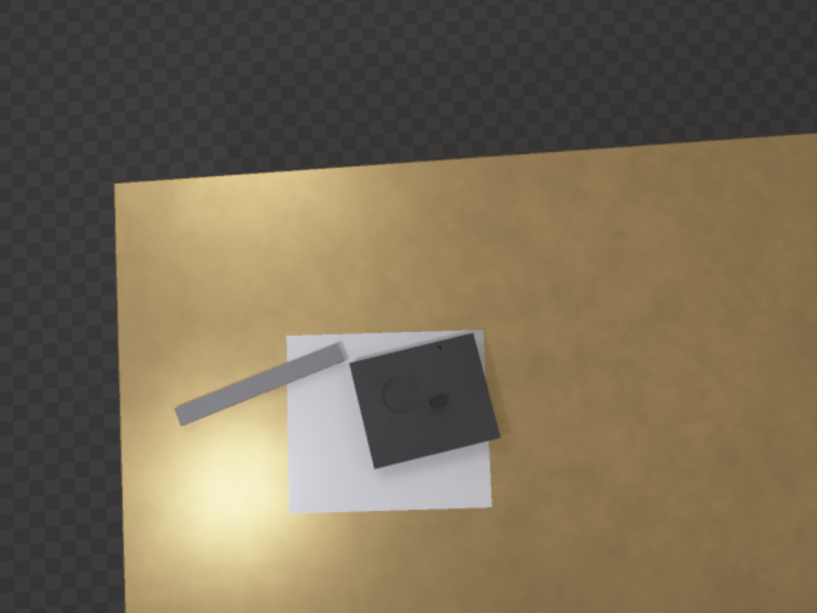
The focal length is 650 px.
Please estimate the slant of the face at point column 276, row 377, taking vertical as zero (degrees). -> 89
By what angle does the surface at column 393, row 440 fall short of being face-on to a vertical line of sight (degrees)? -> 0
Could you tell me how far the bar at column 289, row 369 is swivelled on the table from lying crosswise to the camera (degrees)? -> 22
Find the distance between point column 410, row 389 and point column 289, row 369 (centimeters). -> 17
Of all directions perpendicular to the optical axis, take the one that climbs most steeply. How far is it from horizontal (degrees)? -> 9
